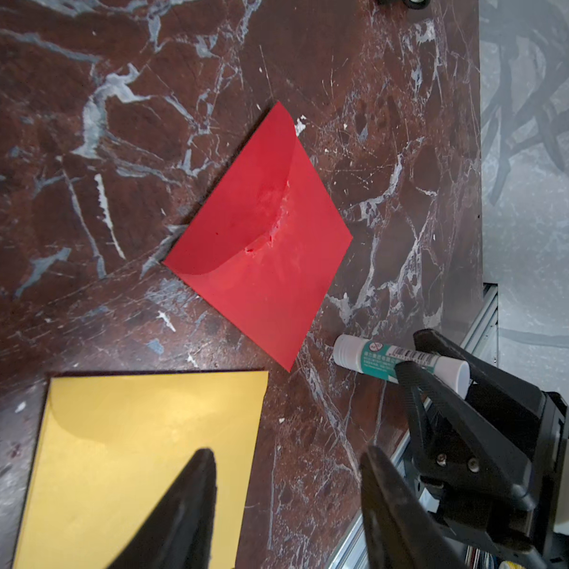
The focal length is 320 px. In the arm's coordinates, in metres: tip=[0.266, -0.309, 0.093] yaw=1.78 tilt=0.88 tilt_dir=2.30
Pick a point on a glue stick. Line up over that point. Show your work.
Glue stick: at (371, 354)
Spot straight below the gripper: (166, 389)
Gap right in the picture ~ 0.134 m
Gap up in the picture ~ -0.007 m, after correcting for the viewing angle (in raw pixels, the point is above the landing spot)
Picture right, in the arm's axes = (cos(yaw), sin(yaw)) = (cos(1.78), sin(1.78)) = (-0.208, 0.978)
Picture up, in the arm's axes = (-sin(yaw), cos(yaw)) = (-0.978, -0.208)
Move = gap right * picture right + gap up * picture up = 0.134 * (-0.208, 0.978) + (-0.007) * (-0.978, -0.208) = (-0.021, 0.133) m
New position = tip + move = (0.266, -0.309) + (-0.021, 0.133) = (0.245, -0.176) m
Distance to move = sqrt((-0.021)**2 + 0.133**2) = 0.135 m
Lined up already (within 0.02 m)? 0.135 >= 0.02, so no
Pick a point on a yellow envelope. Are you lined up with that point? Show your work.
Yellow envelope: at (142, 443)
Spot straight below the gripper: (166, 389)
Gap right in the picture ~ -0.012 m
Gap up in the picture ~ -0.020 m
Picture right, in the arm's axes = (cos(yaw), sin(yaw)) = (cos(1.78), sin(1.78)) = (-0.208, 0.978)
Picture up, in the arm's axes = (-sin(yaw), cos(yaw)) = (-0.978, -0.208)
Move = gap right * picture right + gap up * picture up = -0.012 * (-0.208, 0.978) + (-0.020) * (-0.978, -0.208) = (0.022, -0.008) m
New position = tip + move = (0.266, -0.309) + (0.022, -0.008) = (0.288, -0.317) m
Distance to move = sqrt(0.022**2 + (-0.008)**2) = 0.023 m
Lined up (within 0.02 m)? 0.023 >= 0.02, so no
